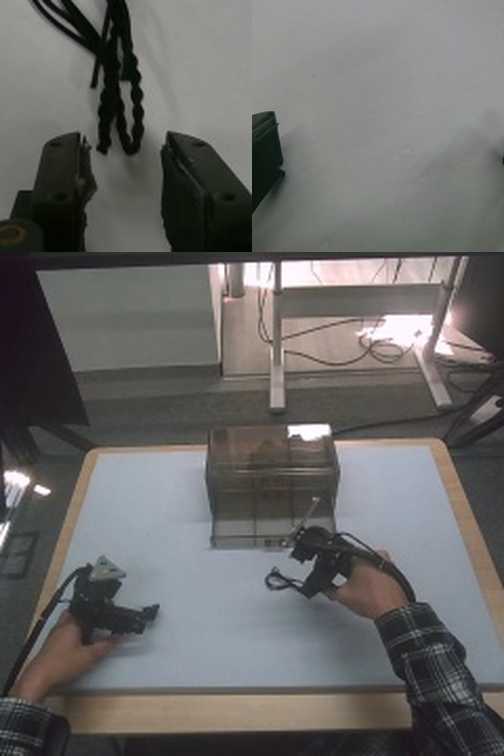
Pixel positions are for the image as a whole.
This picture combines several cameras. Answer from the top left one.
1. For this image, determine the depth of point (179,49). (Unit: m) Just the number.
0.126
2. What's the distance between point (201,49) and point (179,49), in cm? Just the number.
0.6
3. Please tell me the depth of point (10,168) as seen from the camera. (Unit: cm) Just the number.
12.3
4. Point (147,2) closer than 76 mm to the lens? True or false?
false
